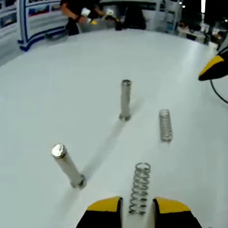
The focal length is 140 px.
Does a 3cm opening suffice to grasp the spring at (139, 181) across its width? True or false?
True
